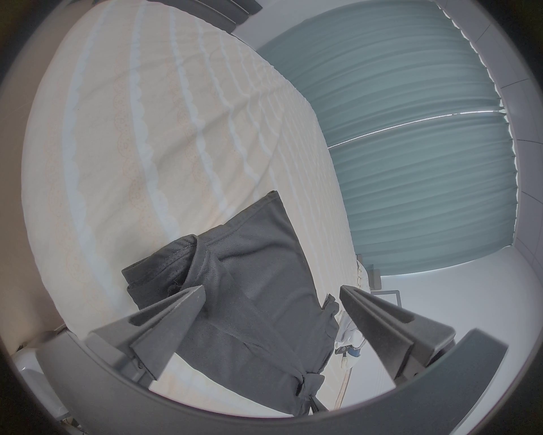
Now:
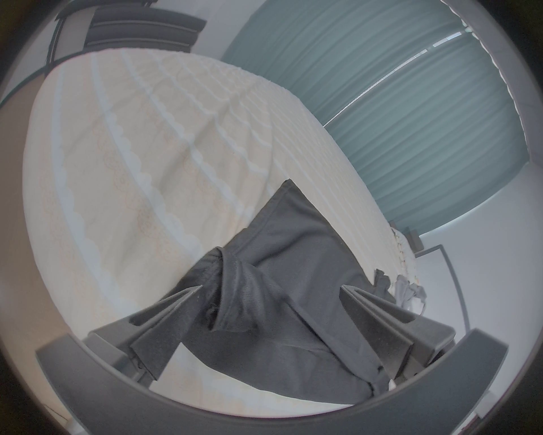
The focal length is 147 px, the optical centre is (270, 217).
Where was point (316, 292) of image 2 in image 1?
[267, 299]
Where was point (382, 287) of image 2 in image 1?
[329, 312]
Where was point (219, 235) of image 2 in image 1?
[197, 224]
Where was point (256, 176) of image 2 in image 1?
[247, 179]
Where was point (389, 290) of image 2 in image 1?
[336, 316]
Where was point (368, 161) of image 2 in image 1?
[357, 194]
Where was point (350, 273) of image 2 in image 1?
[303, 291]
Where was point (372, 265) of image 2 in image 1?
[326, 289]
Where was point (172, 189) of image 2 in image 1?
[168, 169]
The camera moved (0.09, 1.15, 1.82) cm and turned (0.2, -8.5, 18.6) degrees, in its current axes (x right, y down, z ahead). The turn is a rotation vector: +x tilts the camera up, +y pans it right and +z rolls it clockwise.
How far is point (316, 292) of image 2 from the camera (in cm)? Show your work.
In image 1: (267, 299)
Lens distortion: too large to triangulate
Estimated depth ≈ 19.7 cm
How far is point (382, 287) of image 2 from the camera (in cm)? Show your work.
In image 1: (329, 312)
Lens distortion: too large to triangulate
Estimated depth ≈ 37.6 cm
